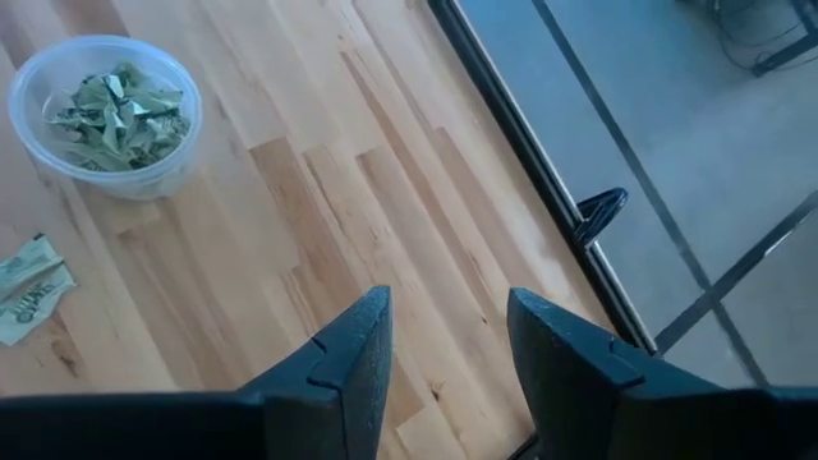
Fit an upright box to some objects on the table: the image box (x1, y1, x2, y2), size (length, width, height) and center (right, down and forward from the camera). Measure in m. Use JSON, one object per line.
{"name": "clear plastic bowl", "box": [9, 36, 202, 201], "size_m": [0.106, 0.105, 0.084], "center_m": [-0.213, -0.073, 0.317]}

